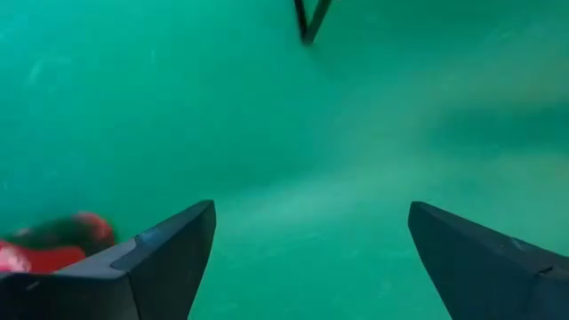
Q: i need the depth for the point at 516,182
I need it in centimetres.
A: 32.6 cm
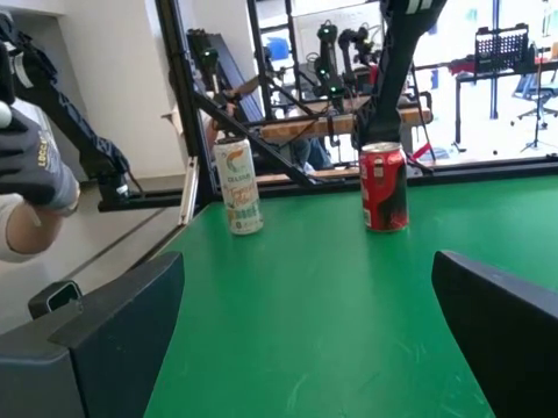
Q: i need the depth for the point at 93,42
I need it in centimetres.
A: 394.7 cm
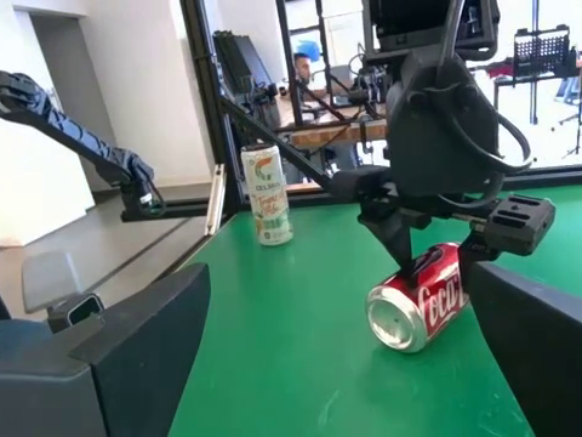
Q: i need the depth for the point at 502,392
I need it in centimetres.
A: 28.8 cm
